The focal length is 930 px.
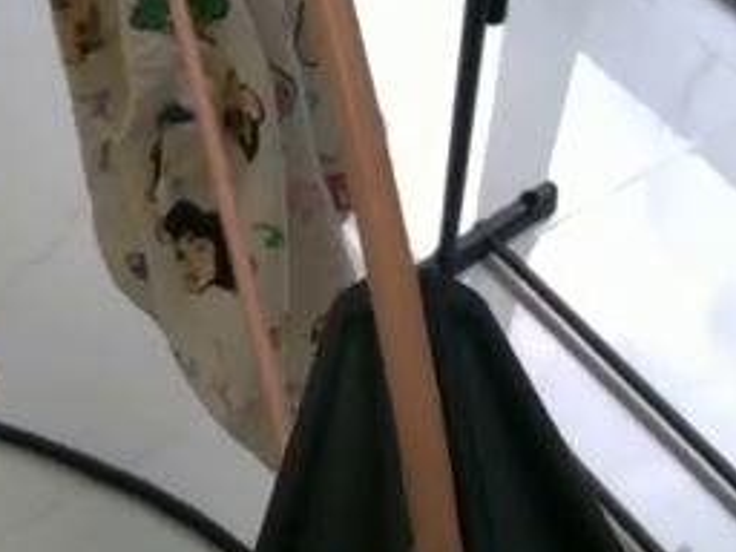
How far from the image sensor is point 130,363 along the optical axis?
1.198 metres

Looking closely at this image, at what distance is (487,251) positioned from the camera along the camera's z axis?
4.171 feet

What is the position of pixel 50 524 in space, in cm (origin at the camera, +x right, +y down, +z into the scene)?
(-38.8, 30.4, 109.7)

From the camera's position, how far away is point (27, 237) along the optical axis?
1301 millimetres

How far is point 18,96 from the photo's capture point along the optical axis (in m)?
1.440

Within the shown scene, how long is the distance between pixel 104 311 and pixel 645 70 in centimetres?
87.8

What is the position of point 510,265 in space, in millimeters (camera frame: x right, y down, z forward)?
(193, -12, 1273)

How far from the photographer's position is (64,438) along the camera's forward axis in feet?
3.761

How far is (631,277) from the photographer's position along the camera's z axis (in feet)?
4.051

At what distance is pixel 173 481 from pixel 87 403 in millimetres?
160

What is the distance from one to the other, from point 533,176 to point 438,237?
0.181m

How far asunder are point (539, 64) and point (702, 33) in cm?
26.6

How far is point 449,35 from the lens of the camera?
1479 millimetres

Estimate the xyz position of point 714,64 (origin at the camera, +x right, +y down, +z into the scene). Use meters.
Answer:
(0.524, -0.319, 1.442)

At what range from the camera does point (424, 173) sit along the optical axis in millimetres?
1337

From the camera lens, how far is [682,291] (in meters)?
1.221

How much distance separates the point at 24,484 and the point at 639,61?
107.8 centimetres

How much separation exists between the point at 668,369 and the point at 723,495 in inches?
6.47
